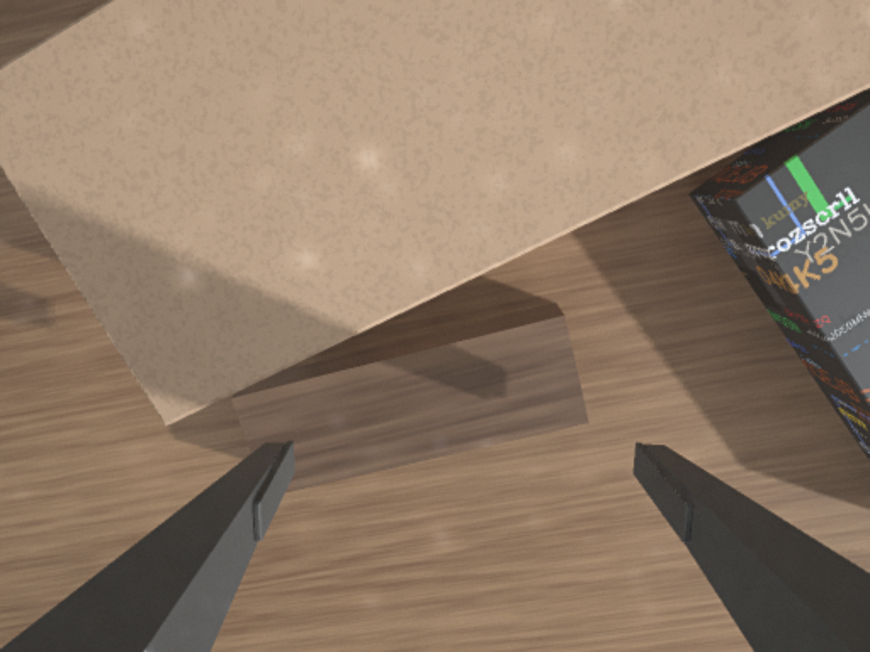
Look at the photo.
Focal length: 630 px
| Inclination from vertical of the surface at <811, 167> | 90° |
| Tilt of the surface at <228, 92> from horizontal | 0° |
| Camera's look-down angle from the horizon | 75° |
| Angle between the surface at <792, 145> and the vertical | 1° |
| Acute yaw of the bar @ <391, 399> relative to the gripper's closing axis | 16° |
